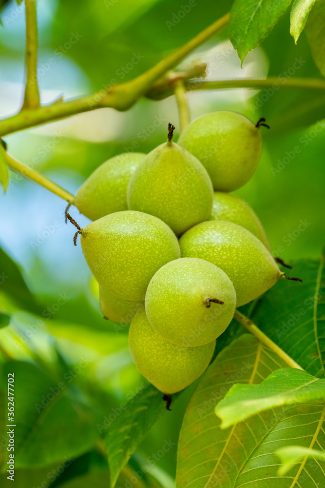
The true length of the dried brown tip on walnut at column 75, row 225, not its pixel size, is 0.6 in.
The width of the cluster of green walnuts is 3.3 in.
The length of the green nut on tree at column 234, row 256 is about 2.0 in.
